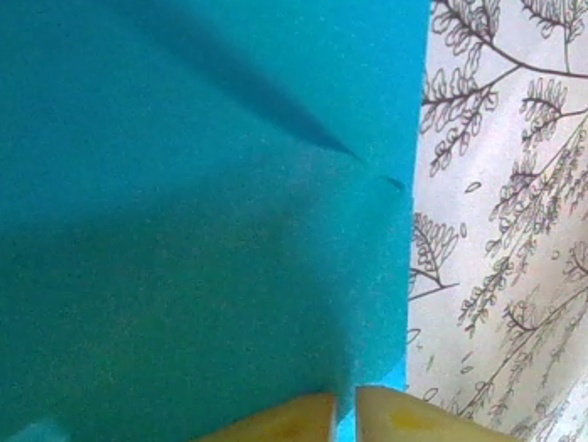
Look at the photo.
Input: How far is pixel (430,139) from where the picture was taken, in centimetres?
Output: 9.1 centimetres.
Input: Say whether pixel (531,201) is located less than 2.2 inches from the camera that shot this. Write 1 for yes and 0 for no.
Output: 0
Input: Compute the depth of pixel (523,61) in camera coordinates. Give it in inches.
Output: 4.1 inches.
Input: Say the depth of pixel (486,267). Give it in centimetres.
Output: 12.5 centimetres.
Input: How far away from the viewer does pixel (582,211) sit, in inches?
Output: 6.2 inches.
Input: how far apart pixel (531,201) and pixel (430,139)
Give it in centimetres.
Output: 4.8 centimetres.
